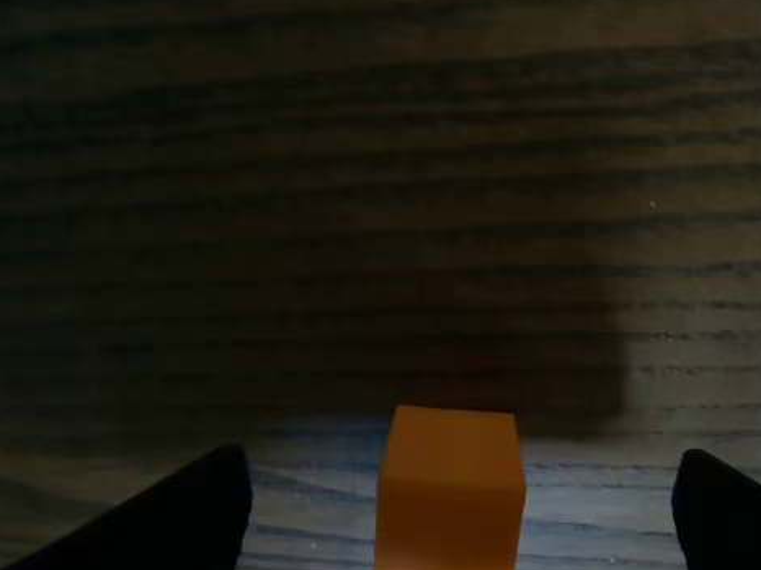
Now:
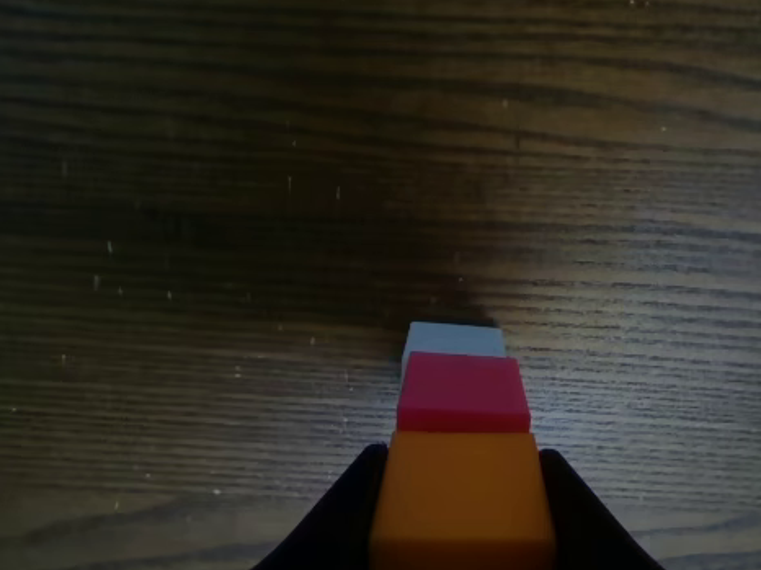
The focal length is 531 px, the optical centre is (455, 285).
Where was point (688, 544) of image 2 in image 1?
out of view
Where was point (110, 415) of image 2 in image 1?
out of view
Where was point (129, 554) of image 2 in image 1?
out of view
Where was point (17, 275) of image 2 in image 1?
out of view
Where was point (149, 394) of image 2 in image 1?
out of view
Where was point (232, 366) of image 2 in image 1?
out of view
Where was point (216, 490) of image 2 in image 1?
out of view
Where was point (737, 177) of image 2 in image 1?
out of view
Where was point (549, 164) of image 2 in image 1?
out of view
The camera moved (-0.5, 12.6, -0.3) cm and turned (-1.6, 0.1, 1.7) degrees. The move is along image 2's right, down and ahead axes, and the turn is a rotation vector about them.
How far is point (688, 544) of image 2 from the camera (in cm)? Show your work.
In image 1: out of view, so can't triangulate
Estimated depth ≈ 17.1 cm
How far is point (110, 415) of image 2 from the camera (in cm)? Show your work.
In image 1: out of view, so can't triangulate
Estimated depth ≈ 15.8 cm
